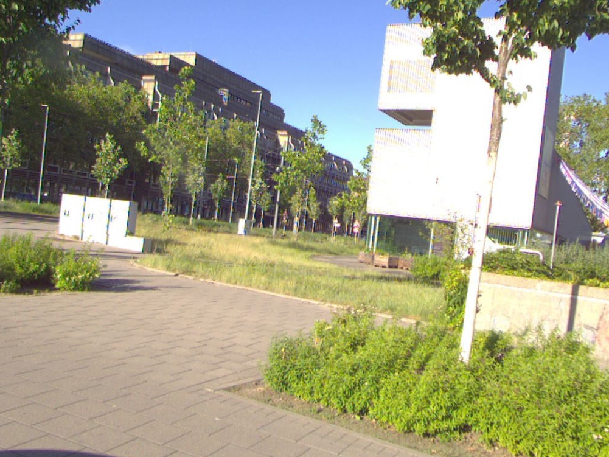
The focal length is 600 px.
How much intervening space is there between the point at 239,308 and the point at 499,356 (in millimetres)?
4106

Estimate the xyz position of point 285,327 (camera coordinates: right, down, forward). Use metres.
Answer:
(-0.25, 1.23, 7.77)

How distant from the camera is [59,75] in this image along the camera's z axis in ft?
30.2

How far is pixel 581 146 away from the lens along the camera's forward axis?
79611mm

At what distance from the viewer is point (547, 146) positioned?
32.6 m

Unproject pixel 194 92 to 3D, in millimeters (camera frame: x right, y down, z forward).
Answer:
(-4829, -5747, 26584)

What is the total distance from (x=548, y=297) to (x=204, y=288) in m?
5.69

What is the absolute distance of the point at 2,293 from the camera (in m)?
7.80

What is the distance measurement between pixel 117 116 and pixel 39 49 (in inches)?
2742

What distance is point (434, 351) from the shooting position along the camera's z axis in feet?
19.6

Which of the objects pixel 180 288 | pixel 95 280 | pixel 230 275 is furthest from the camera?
pixel 230 275

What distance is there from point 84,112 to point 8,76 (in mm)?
65053

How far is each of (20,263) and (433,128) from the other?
28.7 m

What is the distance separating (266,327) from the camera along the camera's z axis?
7.61 meters

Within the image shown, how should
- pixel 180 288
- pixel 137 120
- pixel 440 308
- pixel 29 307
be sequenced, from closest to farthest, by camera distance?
pixel 29 307
pixel 180 288
pixel 440 308
pixel 137 120

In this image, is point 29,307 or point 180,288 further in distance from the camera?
point 180,288

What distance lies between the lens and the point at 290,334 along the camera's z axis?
24.2ft

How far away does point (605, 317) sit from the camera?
317 inches

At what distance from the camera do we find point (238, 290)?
10.9 metres

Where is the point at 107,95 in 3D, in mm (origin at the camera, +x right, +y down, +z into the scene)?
(-25823, -16655, 79174)

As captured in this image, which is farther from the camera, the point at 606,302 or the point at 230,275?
the point at 230,275

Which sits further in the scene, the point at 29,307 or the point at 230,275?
the point at 230,275

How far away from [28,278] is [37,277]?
231 mm
